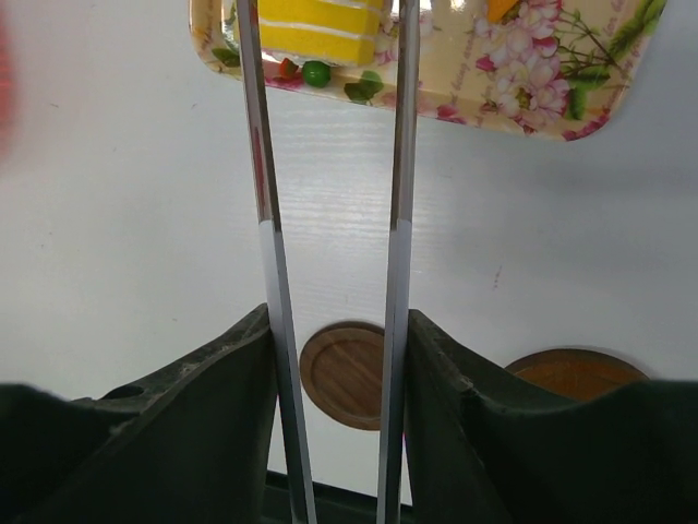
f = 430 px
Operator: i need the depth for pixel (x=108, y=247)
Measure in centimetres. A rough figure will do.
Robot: Roughly 32 cm.
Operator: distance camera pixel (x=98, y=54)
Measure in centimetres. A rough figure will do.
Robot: About 26 cm.
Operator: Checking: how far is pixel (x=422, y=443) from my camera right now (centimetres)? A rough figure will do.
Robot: Approximately 10 cm.
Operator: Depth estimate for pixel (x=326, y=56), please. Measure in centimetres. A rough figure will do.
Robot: About 20 cm.
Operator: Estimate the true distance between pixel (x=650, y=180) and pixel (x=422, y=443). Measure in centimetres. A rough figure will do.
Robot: Just about 19 cm.
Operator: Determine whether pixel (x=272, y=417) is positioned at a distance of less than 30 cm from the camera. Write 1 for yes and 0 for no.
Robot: 1
